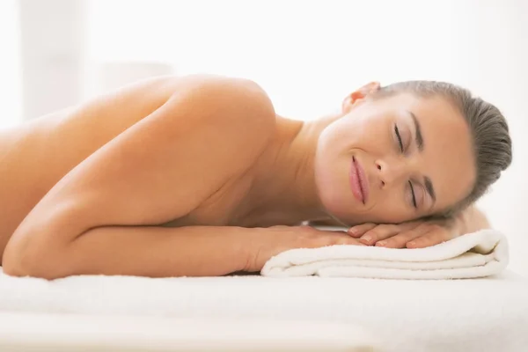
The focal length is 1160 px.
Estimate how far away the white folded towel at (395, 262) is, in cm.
125.2
